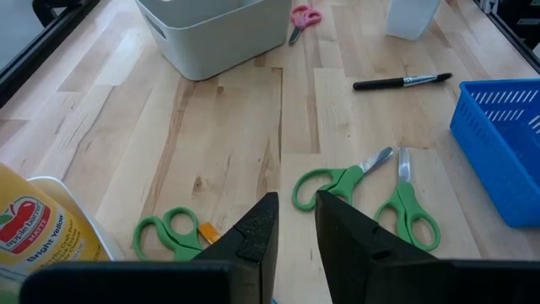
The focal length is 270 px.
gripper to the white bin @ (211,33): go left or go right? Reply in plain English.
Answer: In this image, the white bin @ (211,33) sits on the gripper's left.
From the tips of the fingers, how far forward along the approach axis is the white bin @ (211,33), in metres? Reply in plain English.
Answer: Along the tool axis, the white bin @ (211,33) sits beyond the tool tip by 0.262 metres.
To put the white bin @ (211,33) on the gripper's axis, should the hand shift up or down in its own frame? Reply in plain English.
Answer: To aim directly at the white bin @ (211,33), the end effector must shift, in its own frame, up.
